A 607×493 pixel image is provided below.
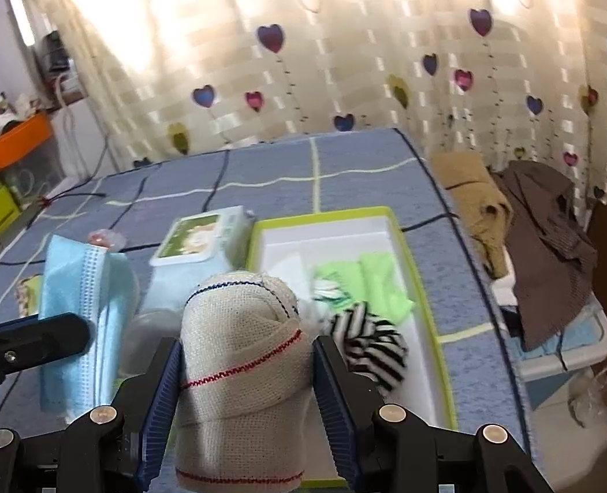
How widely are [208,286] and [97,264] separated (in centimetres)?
5.7

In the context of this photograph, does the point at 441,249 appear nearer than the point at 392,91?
Yes

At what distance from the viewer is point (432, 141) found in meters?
0.712

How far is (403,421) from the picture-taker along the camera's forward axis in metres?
0.076

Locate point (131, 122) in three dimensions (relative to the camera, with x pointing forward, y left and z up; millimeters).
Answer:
(680, 368, 277)

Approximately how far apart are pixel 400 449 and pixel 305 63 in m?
0.714

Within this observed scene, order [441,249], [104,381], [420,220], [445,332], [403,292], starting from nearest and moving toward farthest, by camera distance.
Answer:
[104,381]
[445,332]
[403,292]
[441,249]
[420,220]

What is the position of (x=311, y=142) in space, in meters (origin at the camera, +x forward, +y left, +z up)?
(0.652, -0.019, 0.196)

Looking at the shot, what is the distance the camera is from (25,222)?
62.5 centimetres

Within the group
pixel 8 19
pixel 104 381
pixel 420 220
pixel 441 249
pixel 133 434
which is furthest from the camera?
pixel 8 19

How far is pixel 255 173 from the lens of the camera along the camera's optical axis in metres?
0.579

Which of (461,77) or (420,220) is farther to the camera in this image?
(461,77)

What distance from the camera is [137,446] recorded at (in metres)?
0.063

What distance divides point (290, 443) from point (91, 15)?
32.41 inches

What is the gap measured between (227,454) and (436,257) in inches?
12.26

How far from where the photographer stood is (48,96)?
695mm

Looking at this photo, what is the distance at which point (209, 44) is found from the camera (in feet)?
1.995

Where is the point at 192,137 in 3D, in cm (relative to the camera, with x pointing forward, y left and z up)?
(69.0, 22.5, 22.9)

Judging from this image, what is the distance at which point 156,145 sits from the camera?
0.721 metres

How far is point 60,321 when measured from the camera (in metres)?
0.122

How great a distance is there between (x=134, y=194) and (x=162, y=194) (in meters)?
0.073

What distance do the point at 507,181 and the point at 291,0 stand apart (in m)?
0.625

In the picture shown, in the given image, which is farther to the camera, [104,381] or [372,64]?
[372,64]
